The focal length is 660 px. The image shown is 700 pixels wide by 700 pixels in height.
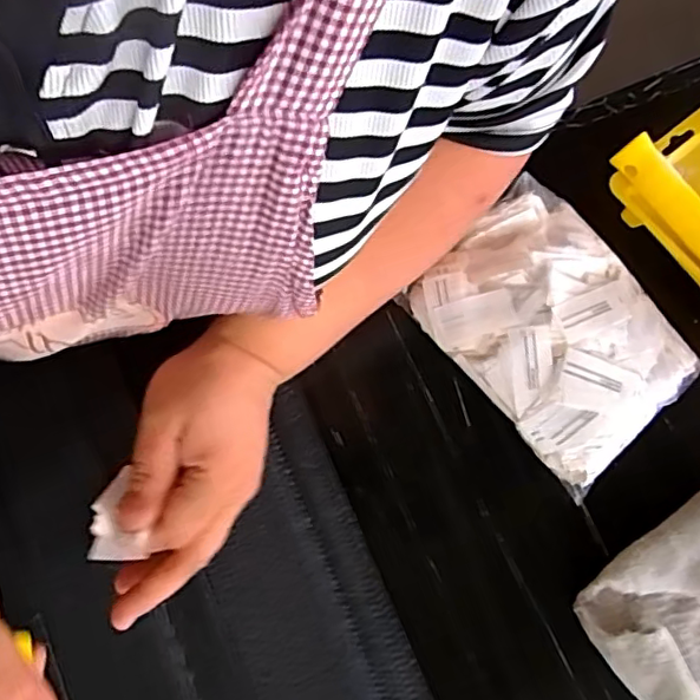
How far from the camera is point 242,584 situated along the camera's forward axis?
1.321 feet

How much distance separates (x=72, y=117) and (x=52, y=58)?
19 millimetres

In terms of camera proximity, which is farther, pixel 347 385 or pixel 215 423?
pixel 347 385

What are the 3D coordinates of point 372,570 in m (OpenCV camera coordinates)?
(0.015, 0.133, 0.408)

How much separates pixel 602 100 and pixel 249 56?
14.53 inches

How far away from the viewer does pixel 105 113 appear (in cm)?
20.8

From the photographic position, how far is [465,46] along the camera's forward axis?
0.735 feet

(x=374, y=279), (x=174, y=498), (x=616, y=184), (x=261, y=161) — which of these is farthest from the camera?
(x=616, y=184)

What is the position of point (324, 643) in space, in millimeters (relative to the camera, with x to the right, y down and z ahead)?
(-14, 172, 398)

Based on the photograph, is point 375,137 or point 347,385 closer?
point 375,137

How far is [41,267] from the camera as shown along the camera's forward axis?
0.788 feet

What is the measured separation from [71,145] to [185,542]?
21.0 cm

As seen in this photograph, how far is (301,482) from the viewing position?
0.418 metres

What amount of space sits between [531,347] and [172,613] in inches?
10.46

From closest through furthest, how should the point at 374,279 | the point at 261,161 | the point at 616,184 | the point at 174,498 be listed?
the point at 261,161 < the point at 174,498 < the point at 374,279 < the point at 616,184

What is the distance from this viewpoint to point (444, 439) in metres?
0.427

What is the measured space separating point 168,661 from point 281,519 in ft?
0.326

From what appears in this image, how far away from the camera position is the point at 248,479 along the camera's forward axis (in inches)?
14.13

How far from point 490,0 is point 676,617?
366 millimetres

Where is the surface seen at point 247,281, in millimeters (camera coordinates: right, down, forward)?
(-43, -30, 282)

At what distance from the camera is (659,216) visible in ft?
1.365

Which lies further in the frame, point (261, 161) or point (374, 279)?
point (374, 279)

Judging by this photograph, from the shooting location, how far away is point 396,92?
0.734ft
